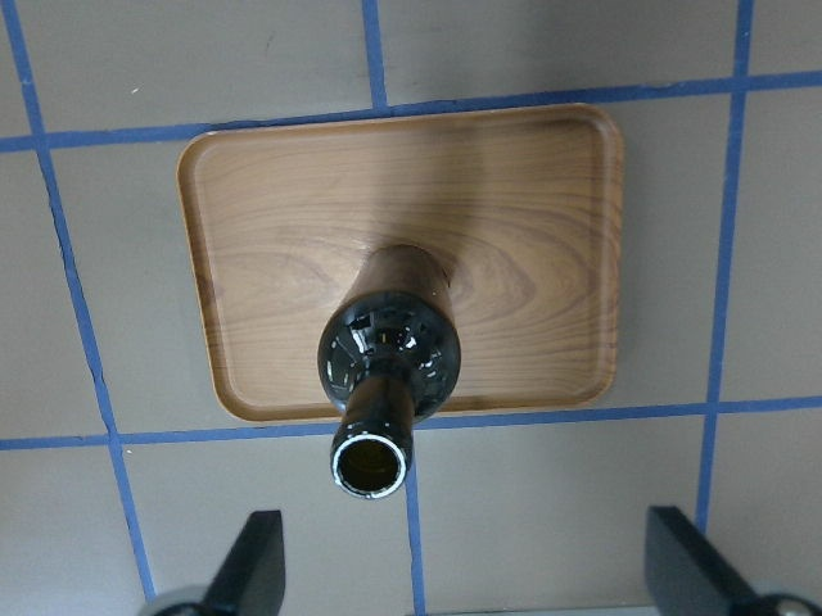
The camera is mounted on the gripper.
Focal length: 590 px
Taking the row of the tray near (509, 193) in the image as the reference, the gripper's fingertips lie below it.
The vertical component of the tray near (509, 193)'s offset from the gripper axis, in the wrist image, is 4.4 in up.
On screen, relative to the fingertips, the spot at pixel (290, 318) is higher.
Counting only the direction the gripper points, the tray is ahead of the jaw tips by 10.6 in.
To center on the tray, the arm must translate right.
